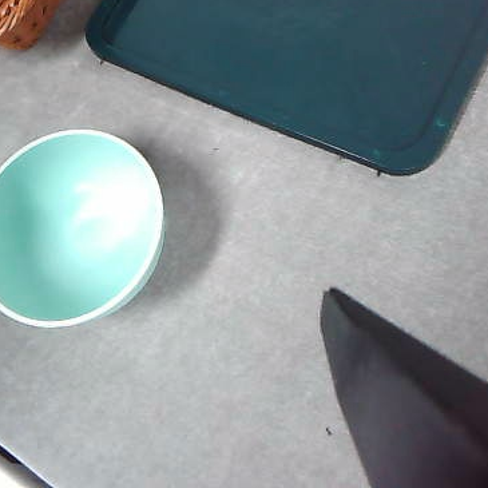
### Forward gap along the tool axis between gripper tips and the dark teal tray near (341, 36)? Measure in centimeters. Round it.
31 cm

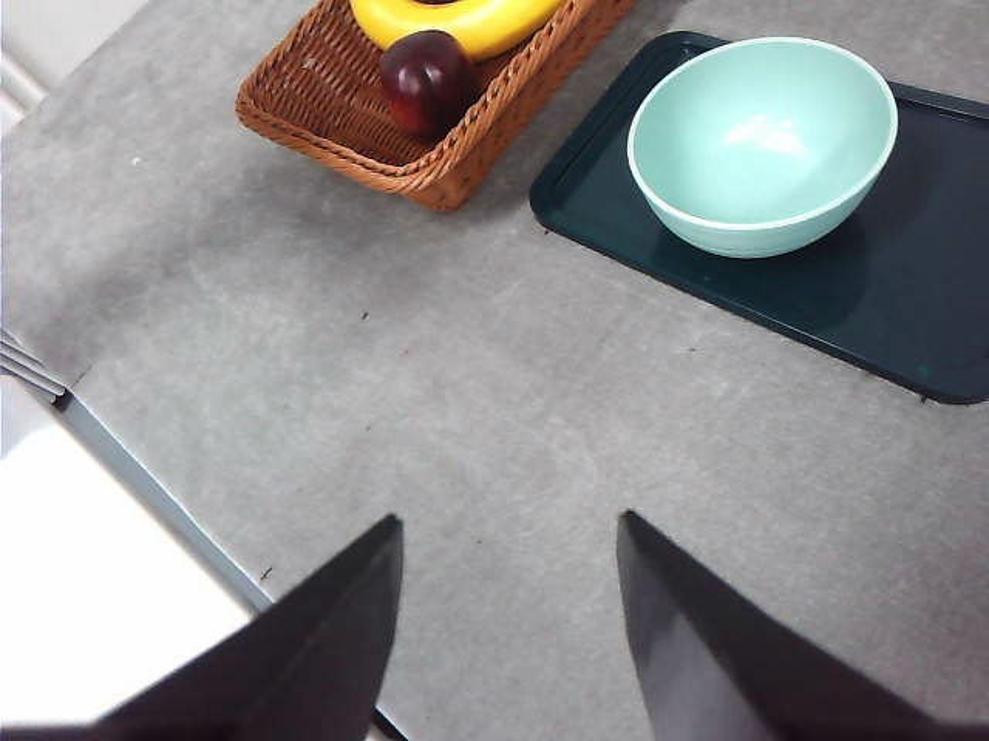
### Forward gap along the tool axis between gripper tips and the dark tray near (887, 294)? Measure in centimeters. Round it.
22 cm

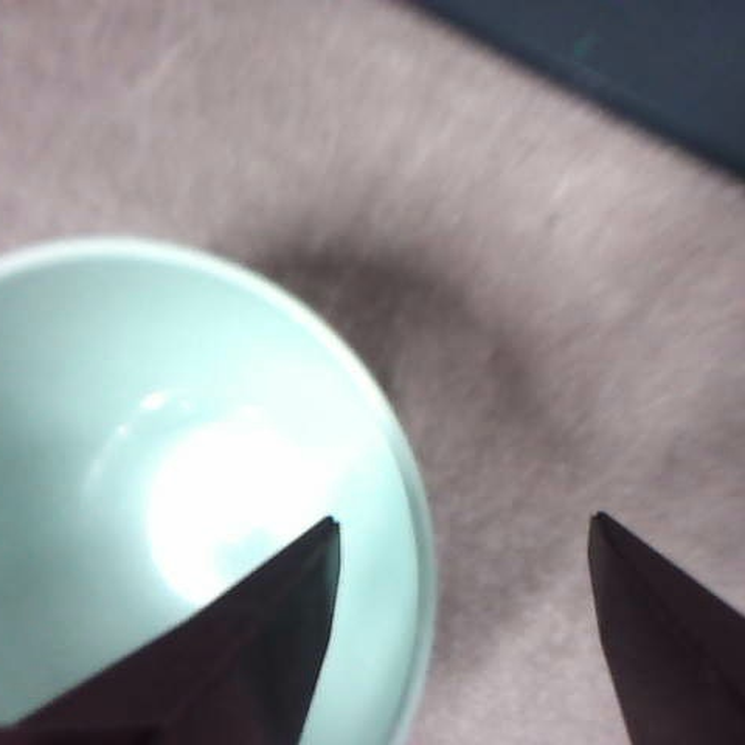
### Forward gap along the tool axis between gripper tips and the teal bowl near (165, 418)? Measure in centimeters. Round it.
5 cm

